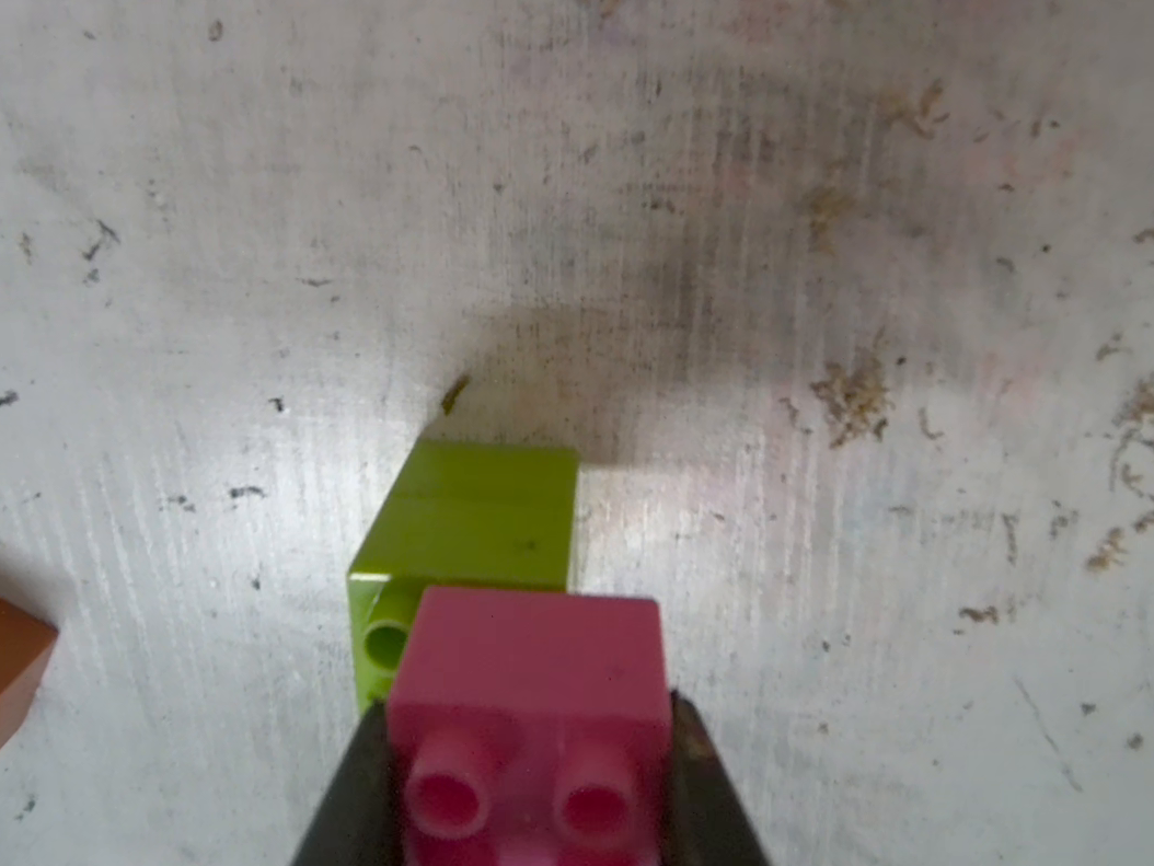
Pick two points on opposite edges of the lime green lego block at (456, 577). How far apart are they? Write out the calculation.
True size ≈ 3.3 cm
Edges: (349, 571), (566, 584)
Size in pixels = √((566 − 349)² + (584 − 571)²) = 217 px
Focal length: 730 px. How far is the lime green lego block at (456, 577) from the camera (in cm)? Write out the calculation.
Distance = focal length × true size ÷ size in pixels = 730 × 3.3 ÷ 217 = 11.1 cm
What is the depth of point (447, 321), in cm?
13.4
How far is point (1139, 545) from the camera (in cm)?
13.6
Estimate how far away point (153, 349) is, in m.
0.140
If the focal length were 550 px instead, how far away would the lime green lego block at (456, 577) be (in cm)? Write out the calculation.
Distance = focal length × true size ÷ size in pixels = 550 × 3.3 ÷ 217 = 8.4 cm
